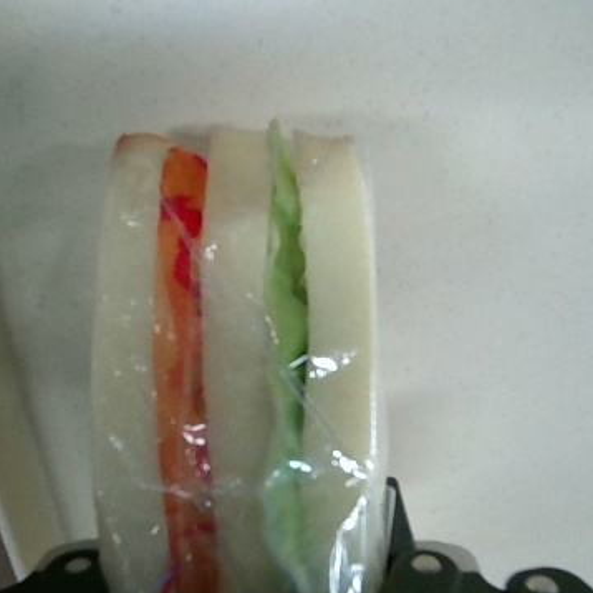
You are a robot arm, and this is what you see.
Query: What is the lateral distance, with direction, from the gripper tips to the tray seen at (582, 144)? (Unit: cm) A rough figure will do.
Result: right 7 cm
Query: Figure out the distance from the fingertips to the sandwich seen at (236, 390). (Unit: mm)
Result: roughly 73 mm
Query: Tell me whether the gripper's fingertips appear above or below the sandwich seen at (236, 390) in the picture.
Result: below
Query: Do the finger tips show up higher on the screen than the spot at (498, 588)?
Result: yes
